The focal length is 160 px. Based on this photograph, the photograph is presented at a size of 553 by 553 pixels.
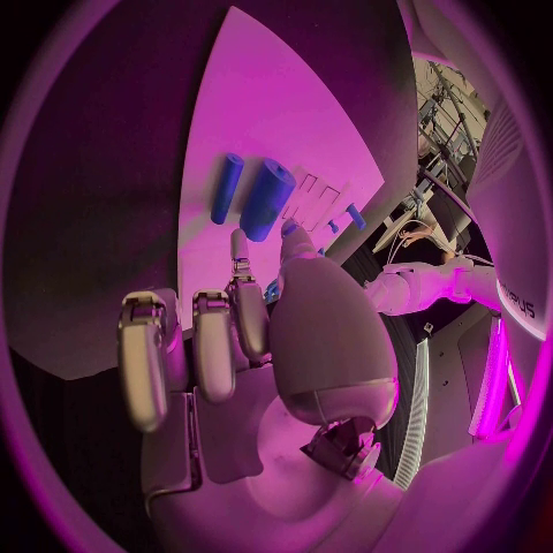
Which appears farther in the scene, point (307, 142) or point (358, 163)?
point (358, 163)

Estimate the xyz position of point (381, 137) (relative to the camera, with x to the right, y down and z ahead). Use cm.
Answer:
(17.4, -17.5, 17.1)

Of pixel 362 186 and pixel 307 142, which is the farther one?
pixel 362 186

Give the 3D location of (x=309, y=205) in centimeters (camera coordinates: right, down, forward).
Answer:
(4.8, -7.2, 18.7)

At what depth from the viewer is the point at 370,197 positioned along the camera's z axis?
309mm

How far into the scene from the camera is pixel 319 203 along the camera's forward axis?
0.622 ft

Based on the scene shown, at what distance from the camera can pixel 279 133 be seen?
0.362ft

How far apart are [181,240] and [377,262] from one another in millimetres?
2470

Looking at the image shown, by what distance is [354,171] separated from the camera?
0.660 ft

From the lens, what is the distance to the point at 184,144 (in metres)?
0.08

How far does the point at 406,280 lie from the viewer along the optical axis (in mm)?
331

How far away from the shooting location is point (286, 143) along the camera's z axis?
0.397 ft

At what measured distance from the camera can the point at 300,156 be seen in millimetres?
139

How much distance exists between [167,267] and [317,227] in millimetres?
241

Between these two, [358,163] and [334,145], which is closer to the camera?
[334,145]

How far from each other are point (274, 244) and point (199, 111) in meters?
0.19

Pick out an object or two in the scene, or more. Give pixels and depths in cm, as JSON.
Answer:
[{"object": "block", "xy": [266, 199], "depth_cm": 12.5}, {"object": "bar", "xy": [225, 188], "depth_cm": 11.0}]

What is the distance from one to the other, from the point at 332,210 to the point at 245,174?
0.18 metres
